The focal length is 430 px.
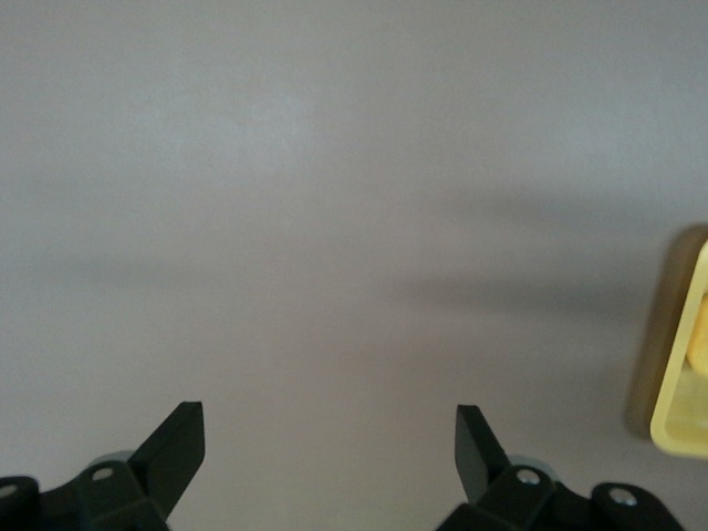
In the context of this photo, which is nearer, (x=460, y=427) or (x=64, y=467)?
(x=460, y=427)

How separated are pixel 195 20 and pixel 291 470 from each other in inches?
20.83

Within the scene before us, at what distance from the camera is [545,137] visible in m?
0.428

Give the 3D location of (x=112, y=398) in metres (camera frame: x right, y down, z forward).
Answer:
(-0.315, 0.165, 0.546)

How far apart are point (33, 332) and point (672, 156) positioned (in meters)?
0.752

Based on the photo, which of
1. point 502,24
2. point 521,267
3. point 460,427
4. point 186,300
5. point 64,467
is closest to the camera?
point 460,427

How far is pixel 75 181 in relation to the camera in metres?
0.481

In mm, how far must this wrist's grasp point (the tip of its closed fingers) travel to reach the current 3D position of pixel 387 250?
319

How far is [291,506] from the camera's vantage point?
22.08 inches

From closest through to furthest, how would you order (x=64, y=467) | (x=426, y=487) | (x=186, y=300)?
(x=186, y=300), (x=426, y=487), (x=64, y=467)

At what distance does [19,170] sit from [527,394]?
25.06 inches

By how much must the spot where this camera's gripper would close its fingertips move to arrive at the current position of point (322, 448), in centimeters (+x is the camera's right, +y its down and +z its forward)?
(-3.3, 16.2, 37.2)

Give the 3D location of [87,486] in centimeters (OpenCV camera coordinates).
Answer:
(-6.5, 5.2, 10.2)

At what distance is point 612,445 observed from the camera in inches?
19.76

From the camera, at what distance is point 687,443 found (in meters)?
0.483

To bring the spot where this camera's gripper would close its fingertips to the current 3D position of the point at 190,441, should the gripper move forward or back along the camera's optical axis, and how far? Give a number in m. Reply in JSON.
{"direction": "back", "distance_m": 0.023}

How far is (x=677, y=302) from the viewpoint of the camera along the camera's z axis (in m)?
0.457

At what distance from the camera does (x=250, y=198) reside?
1.536 feet

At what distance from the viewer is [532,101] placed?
1.380ft

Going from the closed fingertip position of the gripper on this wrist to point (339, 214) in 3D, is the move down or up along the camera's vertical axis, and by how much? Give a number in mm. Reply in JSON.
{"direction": "up", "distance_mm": 123}

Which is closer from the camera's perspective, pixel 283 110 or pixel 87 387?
pixel 283 110

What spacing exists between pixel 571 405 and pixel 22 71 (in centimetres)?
71.2

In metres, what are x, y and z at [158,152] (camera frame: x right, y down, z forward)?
(-0.216, -0.129, 0.464)

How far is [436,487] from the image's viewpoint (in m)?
0.535

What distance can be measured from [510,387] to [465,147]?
0.276 m

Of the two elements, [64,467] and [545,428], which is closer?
[545,428]

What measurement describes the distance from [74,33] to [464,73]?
0.403m
